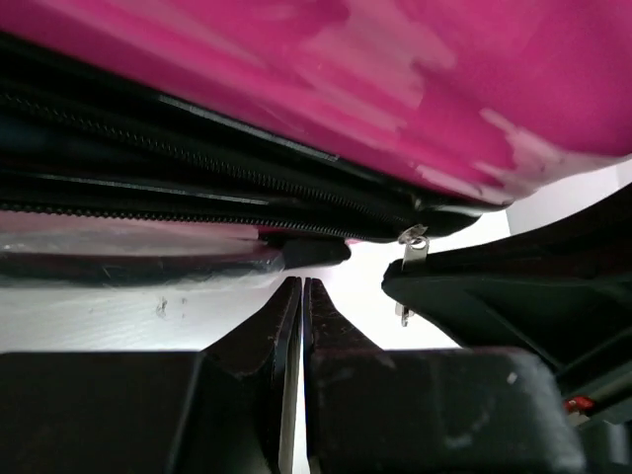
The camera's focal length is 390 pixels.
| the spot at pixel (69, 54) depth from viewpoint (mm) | 72 |
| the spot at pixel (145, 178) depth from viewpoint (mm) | 101 |
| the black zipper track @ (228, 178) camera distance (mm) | 113 |
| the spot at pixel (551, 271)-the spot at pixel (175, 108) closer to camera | spot at pixel (175, 108) |
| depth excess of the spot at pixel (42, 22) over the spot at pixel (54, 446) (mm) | 38 |
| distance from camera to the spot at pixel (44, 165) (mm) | 88 |
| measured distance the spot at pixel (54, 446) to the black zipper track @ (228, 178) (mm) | 92 |
